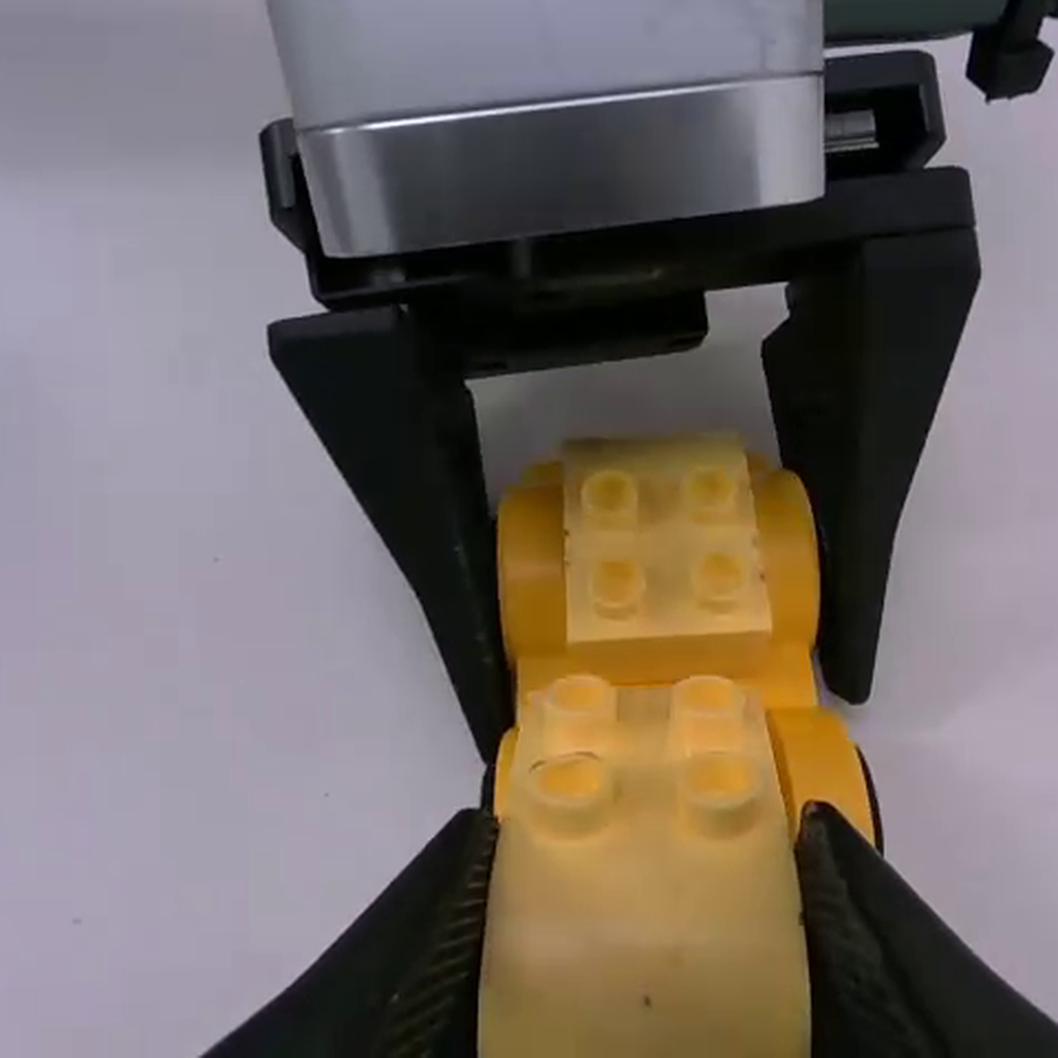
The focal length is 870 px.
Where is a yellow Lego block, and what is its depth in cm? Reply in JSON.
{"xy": [644, 931], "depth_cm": 8.3}
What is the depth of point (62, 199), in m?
0.245
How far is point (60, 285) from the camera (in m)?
0.227
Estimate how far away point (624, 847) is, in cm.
9.0
